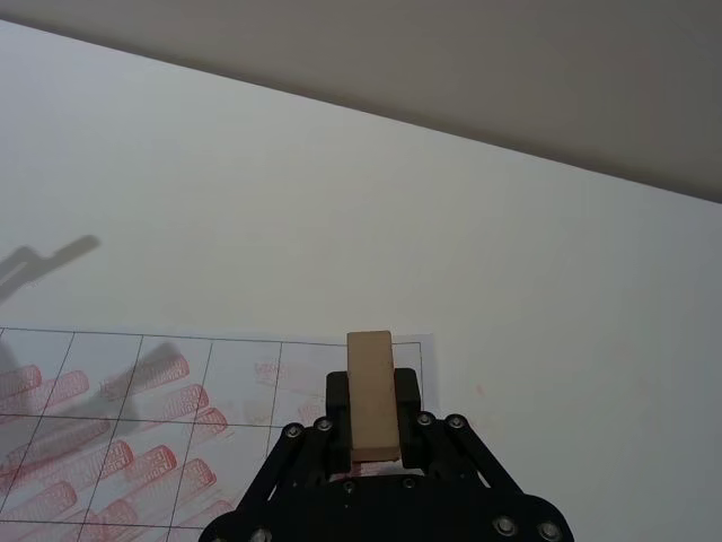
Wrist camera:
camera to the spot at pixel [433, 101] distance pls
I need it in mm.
About 282 millimeters from the camera.
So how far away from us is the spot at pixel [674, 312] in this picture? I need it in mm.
Somewhere near 219 millimeters.
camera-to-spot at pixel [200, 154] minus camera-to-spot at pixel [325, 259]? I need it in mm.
The spot at pixel [200, 154] is farther by 36 millimeters.
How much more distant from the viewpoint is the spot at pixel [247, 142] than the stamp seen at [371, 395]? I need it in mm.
That's about 111 millimeters.
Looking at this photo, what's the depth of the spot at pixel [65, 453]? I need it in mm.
Somewhere near 183 millimeters.
